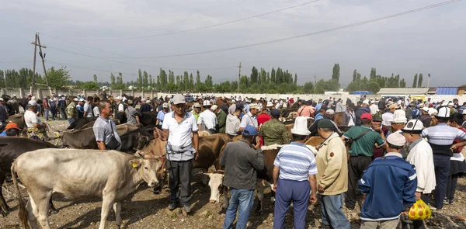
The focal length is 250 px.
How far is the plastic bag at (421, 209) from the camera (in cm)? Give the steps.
Opposite edges: (407, 213), (431, 213)
Physical span ~ 31.2 cm
Apparent span = 431 - 407 = 24 px
Depth = focal length * physical span / apparent span = 250 * 31.2 / 24 = 325.0 cm
